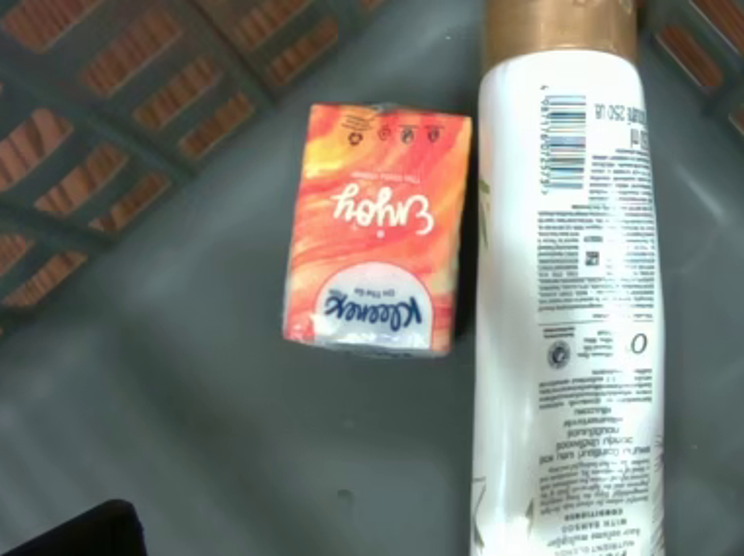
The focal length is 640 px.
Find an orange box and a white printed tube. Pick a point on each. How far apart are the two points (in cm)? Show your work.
Orange box: pixel (373, 250), depth ≈ 19.3 cm
White printed tube: pixel (569, 537), depth ≈ 18.7 cm
Offset in the image plane ≈ 10.3 cm
Depth offset = 19.3 − 18.7 = 0.6 cm
Total distance = √(offset in the image plane² + depth offset²) = √(10.3² + 0.6²) = 10.3 cm
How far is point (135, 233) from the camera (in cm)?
20.7
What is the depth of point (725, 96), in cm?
19.4
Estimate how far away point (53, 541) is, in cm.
8.0
